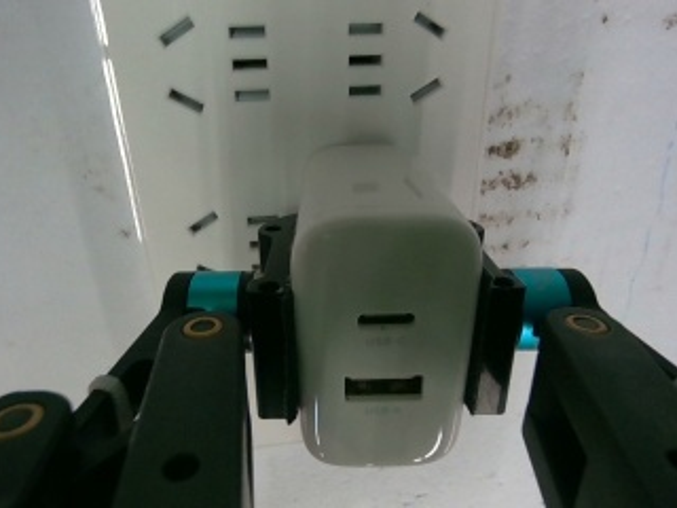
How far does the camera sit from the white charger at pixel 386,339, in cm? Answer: 8.1 centimetres
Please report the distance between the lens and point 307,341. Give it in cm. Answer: 8.1 centimetres
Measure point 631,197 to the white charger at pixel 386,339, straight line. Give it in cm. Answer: 12.8 centimetres
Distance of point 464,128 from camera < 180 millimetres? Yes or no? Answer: yes
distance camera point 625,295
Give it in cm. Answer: 18.0 centimetres
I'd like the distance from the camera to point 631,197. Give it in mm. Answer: 162 millimetres
